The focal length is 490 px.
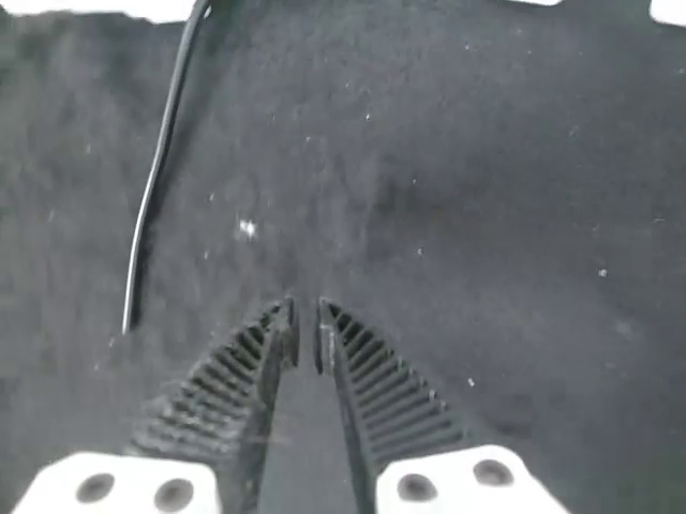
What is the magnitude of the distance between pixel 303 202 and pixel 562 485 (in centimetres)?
13.9

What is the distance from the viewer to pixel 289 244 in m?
0.166

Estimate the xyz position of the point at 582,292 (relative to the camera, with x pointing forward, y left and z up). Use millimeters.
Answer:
(165, -83, -14)

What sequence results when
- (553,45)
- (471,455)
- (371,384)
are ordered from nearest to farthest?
(471,455) → (371,384) → (553,45)

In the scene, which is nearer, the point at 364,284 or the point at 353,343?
the point at 353,343

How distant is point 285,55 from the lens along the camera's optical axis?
15.5 cm

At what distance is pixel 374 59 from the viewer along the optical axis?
154 mm

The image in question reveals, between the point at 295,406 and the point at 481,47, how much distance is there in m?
0.137

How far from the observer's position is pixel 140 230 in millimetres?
168

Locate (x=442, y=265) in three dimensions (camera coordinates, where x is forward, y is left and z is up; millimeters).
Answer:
(165, -36, -5)

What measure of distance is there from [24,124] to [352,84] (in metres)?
0.111

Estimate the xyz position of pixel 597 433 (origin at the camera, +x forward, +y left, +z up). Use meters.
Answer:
(0.174, -0.093, -0.065)

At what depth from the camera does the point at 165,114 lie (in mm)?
159

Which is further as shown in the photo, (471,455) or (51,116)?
(51,116)

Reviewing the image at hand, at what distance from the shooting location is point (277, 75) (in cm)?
15.6

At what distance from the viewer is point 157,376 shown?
18.0 cm

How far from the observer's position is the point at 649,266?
0.162 meters

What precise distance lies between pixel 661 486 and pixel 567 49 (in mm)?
158

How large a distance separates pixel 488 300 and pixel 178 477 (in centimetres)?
12.2

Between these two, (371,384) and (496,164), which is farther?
(496,164)

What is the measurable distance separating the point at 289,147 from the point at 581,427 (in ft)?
0.465

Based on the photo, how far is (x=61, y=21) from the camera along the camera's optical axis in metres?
0.158

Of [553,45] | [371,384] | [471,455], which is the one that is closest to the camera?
[471,455]
